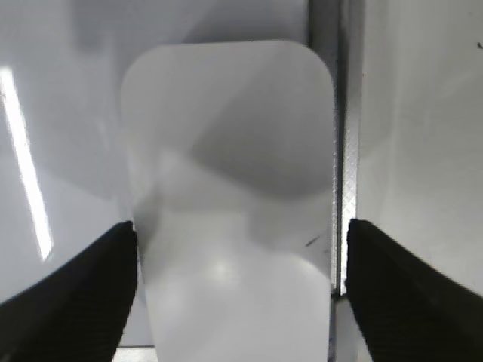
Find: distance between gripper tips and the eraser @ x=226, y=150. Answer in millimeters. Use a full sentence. The Euclidean distance from the gripper fingertips to the eraser @ x=226, y=150 is 32 millimeters.
